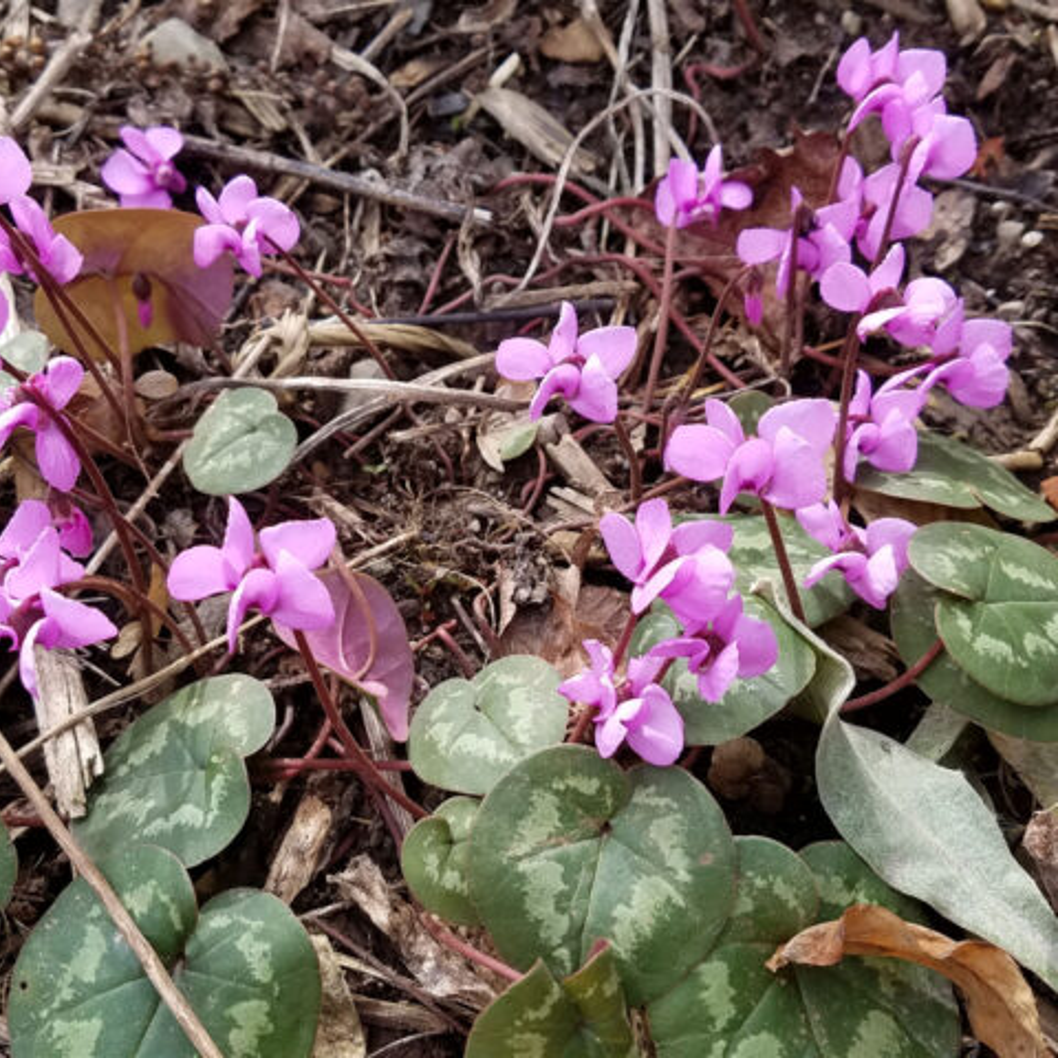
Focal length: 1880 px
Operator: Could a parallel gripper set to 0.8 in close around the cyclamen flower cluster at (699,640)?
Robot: no
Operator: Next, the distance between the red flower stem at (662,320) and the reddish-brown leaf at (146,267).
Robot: Roughly 12.0 cm in a straight line.
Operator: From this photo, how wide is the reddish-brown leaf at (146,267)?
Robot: 4.5 cm wide.
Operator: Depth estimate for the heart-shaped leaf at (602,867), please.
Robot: 34.5 cm.
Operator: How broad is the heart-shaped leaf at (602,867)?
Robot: Just about 4.9 cm.
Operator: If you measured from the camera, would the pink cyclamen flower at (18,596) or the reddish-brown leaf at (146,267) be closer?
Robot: The pink cyclamen flower is closer.
